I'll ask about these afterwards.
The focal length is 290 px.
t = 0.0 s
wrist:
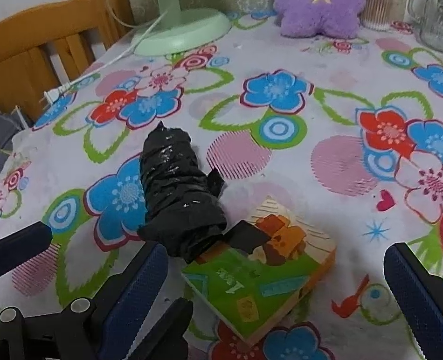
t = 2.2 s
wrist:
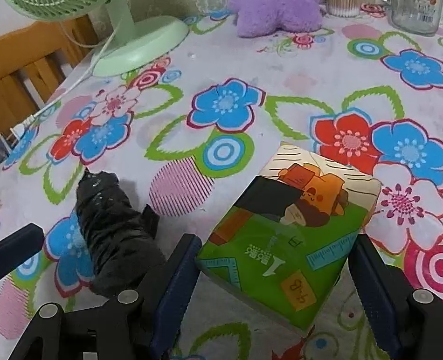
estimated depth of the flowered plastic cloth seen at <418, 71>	0.242 meters
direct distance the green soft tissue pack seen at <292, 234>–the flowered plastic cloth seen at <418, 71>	0.268 meters
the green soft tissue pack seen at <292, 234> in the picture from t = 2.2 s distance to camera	0.106 meters
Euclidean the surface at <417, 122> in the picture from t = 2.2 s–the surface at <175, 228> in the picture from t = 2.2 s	0.216 meters
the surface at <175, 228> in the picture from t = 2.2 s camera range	0.198 meters
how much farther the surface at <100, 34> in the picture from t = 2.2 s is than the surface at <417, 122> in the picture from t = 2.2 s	0.318 meters
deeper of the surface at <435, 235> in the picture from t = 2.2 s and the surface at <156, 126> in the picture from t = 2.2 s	The surface at <156, 126> in the picture from t = 2.2 s
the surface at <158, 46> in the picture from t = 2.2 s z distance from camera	0.378 meters
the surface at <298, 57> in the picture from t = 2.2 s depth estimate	0.298 meters
